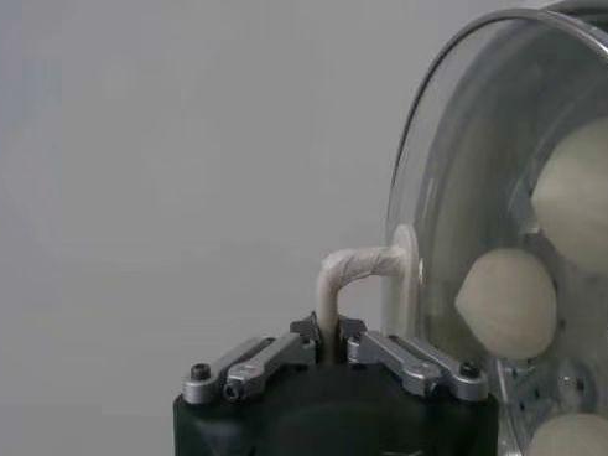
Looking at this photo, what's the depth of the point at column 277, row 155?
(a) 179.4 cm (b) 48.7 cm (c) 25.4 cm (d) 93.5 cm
b
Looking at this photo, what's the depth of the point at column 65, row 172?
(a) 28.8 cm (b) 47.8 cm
b
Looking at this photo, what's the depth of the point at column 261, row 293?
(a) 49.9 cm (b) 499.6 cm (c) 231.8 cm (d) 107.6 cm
a
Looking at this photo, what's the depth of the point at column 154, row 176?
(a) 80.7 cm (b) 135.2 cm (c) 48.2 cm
c
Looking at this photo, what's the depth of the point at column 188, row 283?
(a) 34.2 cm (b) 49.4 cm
b
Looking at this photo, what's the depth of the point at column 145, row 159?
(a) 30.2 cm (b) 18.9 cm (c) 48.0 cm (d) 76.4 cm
c
